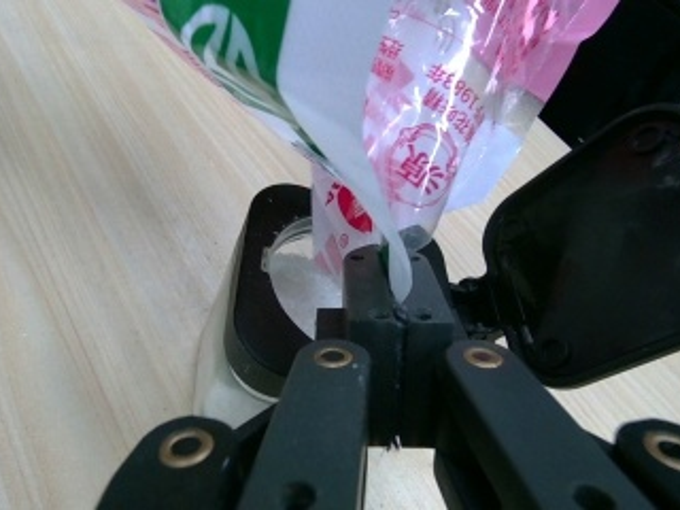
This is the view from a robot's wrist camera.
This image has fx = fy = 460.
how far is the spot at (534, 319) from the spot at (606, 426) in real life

approx. 18.1 cm

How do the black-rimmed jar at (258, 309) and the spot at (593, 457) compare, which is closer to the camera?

the spot at (593, 457)

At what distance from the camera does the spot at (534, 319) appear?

approx. 14.4 cm

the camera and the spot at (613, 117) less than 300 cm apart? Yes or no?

yes

